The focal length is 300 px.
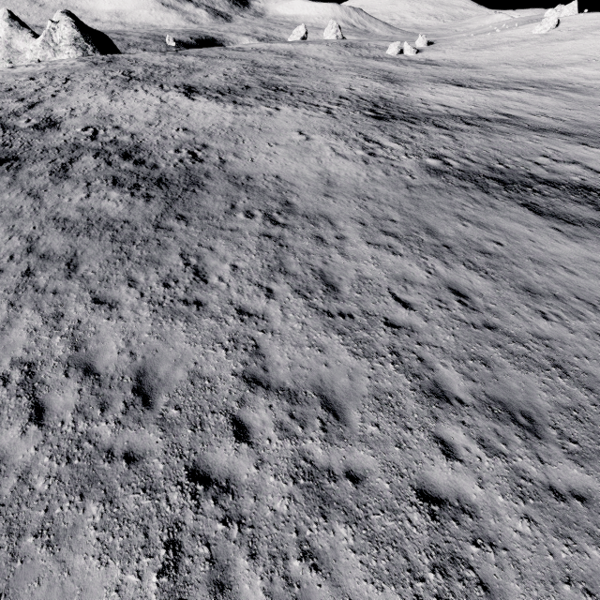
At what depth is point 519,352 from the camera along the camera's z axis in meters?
7.85

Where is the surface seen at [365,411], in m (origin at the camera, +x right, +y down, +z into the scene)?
(1.40, 2.39, 6.46)

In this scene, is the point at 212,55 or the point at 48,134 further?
the point at 212,55

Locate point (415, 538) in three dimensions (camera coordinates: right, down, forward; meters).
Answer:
(1.89, 3.90, 4.90)

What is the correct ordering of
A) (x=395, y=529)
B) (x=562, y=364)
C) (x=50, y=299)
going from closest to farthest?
(x=395, y=529) < (x=562, y=364) < (x=50, y=299)

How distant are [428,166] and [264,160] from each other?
9.75 m

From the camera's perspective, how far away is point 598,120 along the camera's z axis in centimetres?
2942

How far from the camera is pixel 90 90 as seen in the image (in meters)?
28.3

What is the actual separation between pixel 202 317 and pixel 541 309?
10.0m

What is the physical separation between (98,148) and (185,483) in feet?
63.7

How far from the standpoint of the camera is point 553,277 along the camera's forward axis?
10383 millimetres

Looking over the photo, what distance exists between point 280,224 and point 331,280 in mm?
3860

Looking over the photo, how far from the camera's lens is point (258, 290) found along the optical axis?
9.11 metres

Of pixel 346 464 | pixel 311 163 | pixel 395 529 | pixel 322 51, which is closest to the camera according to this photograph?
pixel 395 529

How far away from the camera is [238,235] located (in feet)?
37.0

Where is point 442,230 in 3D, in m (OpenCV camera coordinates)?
(5.86, -2.88, 12.38)

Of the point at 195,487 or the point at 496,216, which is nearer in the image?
the point at 195,487

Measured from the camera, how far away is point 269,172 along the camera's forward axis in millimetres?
16016

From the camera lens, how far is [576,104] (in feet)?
111

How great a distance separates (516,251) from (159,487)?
13393 mm

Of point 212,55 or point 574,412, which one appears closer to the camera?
point 574,412

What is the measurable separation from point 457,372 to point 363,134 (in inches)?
809

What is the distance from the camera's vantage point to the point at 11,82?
93.1 feet
